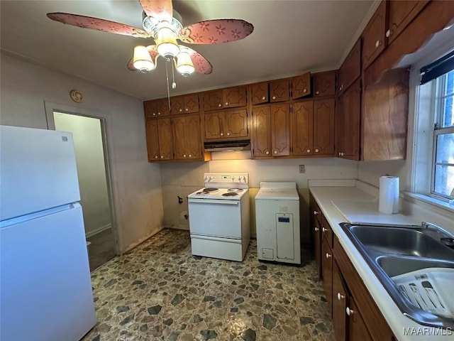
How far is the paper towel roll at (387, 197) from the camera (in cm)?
146.3
